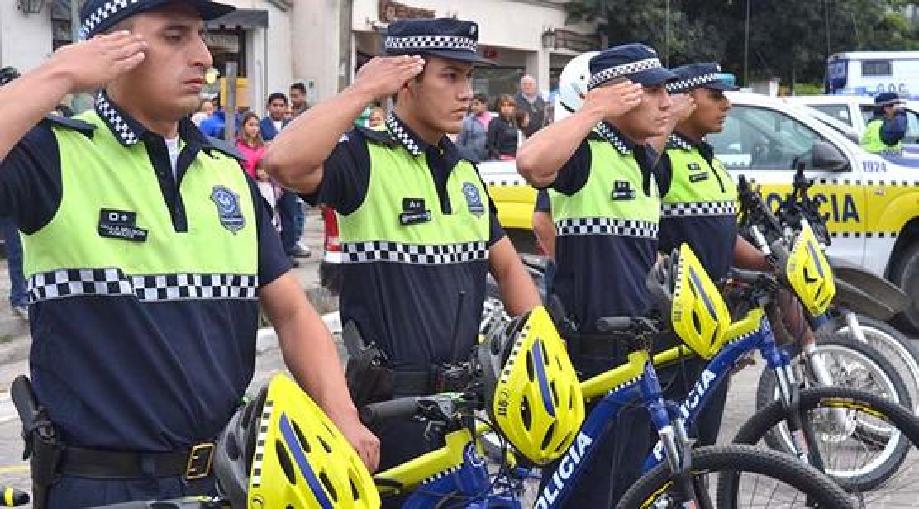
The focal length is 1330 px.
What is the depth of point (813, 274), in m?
5.16
